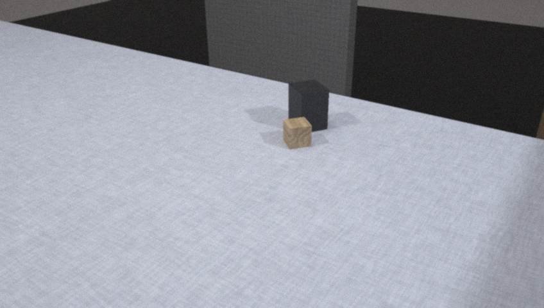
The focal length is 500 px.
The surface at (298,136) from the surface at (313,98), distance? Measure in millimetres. 58
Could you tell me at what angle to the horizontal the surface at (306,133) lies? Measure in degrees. 90
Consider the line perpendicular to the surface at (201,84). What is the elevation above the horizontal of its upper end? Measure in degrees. 90
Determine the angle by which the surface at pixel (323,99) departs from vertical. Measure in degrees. 0
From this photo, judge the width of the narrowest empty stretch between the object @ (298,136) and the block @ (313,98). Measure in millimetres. 8
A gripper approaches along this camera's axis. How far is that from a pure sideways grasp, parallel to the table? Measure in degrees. 28
